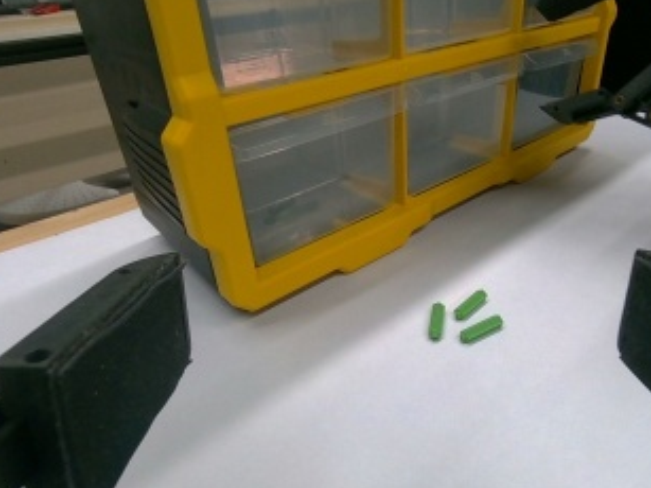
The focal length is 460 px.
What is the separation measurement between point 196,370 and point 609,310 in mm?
219

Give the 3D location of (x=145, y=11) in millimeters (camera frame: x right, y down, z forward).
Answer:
(-74, -95, 192)

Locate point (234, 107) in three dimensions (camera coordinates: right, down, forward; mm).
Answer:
(-41, -62, 211)

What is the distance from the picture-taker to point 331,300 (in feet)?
0.892

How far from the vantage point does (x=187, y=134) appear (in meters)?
0.198

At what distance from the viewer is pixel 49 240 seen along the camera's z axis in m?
0.371

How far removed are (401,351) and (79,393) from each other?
0.185 meters

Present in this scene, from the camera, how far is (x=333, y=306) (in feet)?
0.874

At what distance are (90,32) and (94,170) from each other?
1153 mm

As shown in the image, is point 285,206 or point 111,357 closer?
point 111,357

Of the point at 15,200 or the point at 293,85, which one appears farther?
the point at 15,200

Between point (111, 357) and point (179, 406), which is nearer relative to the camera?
point (111, 357)

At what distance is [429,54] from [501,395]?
0.659 feet

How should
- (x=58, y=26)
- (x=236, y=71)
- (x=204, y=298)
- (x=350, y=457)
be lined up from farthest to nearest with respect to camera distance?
(x=58, y=26) > (x=204, y=298) > (x=236, y=71) > (x=350, y=457)

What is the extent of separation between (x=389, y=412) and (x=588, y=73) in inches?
14.85

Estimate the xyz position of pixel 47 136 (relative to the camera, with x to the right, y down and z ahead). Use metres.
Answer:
(-0.709, -0.274, 1.214)

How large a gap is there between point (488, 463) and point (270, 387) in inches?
3.99

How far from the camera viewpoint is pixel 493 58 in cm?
31.4

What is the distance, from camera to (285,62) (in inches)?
8.97

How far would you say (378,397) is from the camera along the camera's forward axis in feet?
0.678

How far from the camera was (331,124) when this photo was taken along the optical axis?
0.244m

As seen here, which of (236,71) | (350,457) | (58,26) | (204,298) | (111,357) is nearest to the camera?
(111,357)

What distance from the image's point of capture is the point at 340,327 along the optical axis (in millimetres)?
250
